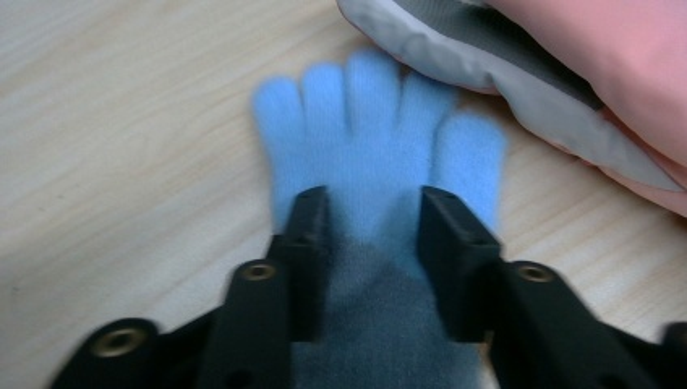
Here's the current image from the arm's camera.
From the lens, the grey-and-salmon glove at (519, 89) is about 10.4 cm away.
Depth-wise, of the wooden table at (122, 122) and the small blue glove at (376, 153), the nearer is the small blue glove.
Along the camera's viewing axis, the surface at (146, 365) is 5.0 cm out.
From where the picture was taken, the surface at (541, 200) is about 11.7 cm away.
